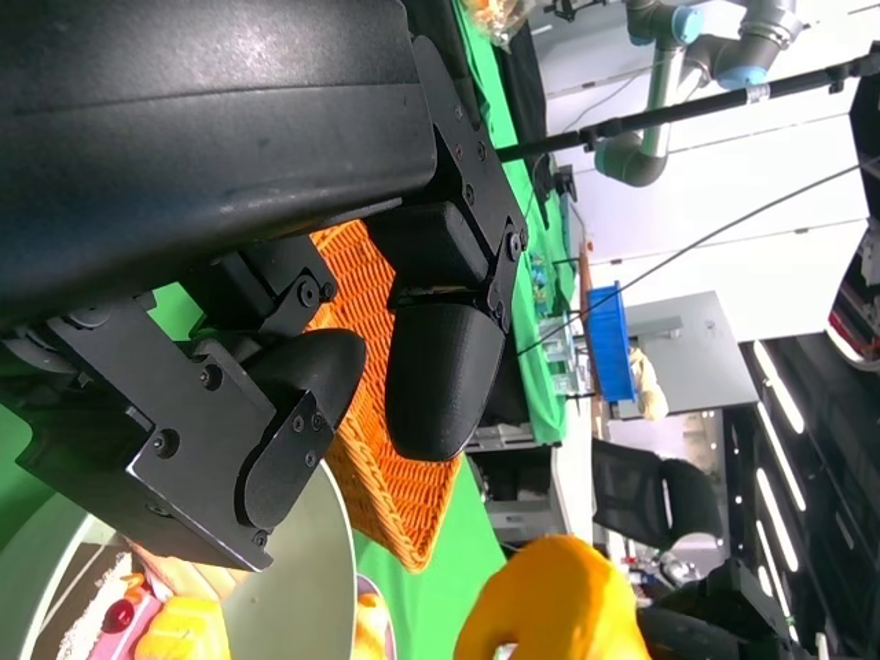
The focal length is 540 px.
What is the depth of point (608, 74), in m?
1.777
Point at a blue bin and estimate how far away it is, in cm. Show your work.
Pixel: (607, 322)
Opposite edges: (601, 287), (618, 400)
Apparent size = √((618 - 601)² + (400 - 287)²) = 114 px
Real size ≈ 26.2 cm
Depth = focal length · real size / apparent size = 540 · 26.2 / 114 = 124.1 cm
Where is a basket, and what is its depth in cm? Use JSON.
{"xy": [389, 508], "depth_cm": 41.3}
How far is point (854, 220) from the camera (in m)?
1.968
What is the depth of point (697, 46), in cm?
152.3
